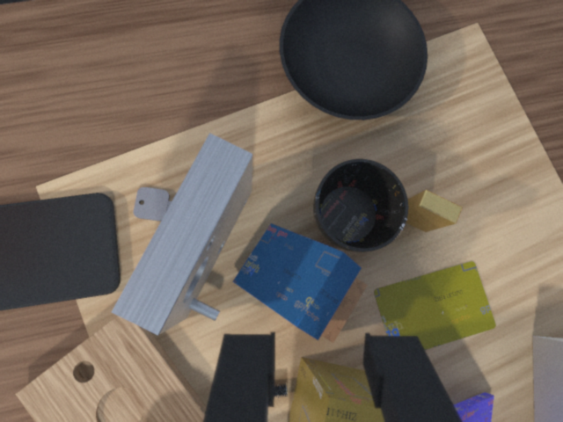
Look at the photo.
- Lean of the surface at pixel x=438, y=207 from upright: 89 deg
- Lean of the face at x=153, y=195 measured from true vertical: 90 deg
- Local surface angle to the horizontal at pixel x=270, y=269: 54 deg
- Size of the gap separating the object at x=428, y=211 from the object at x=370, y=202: 0.5 centimetres
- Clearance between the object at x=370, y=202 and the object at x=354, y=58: 3.7 centimetres
